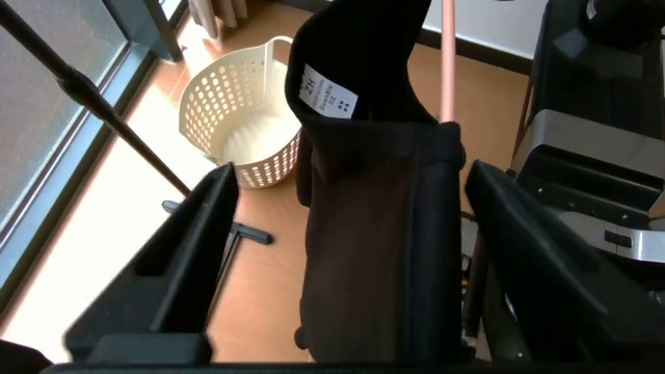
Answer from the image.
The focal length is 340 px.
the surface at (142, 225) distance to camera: 1.152 m.
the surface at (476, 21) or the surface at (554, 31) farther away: The surface at (476, 21).
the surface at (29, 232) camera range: 1.062 m.
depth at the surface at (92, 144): 1.189 m.
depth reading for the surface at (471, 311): 0.438 m.
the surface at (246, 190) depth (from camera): 1.231 m.
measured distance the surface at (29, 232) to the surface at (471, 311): 1.301 m.
